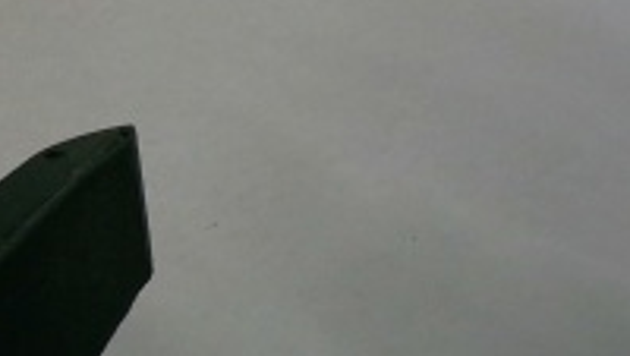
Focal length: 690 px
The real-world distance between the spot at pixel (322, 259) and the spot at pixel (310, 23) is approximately 6.0 centimetres.
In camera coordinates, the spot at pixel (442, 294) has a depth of 12.8 centimetres.
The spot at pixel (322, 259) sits 13.5 centimetres from the camera.
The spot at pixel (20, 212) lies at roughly 7.2 centimetres from the camera.
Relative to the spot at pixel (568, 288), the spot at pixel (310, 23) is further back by 3.9 centimetres.
